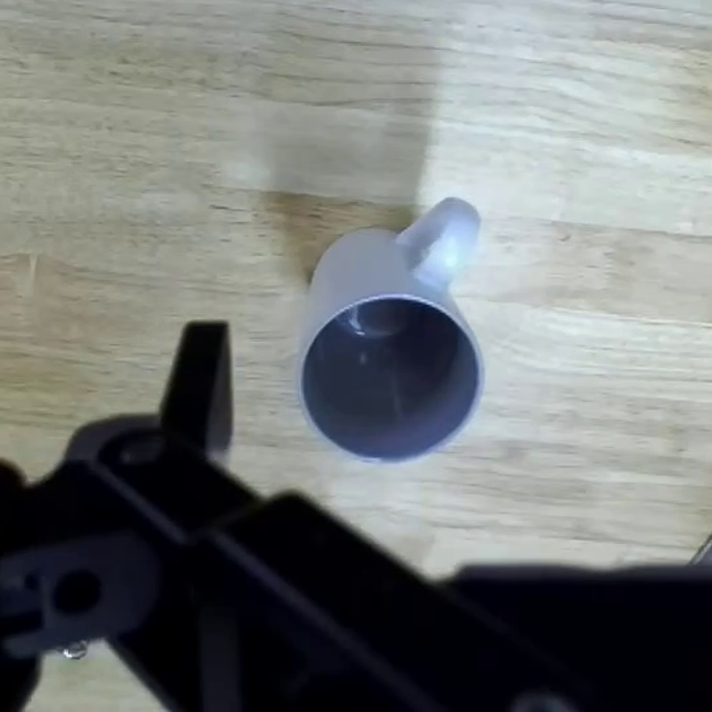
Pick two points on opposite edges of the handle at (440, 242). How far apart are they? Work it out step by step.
True size ≈ 4.2 cm
Endpoints: (412, 271), (475, 208)
Size in pixels = √((475 − 412)² + (271 − 208)²) = 89 px
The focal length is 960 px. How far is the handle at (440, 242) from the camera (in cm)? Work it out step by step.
Distance = focal length × true size ÷ size in pixels = 960 × 4.2 ÷ 89 = 45.3 cm
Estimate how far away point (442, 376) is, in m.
0.483
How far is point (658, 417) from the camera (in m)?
0.581
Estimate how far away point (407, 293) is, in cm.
41.9
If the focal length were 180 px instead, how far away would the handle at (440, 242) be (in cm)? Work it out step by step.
Distance = focal length × true size ÷ size in pixels = 180 × 4.2 ÷ 89 = 8.5 cm
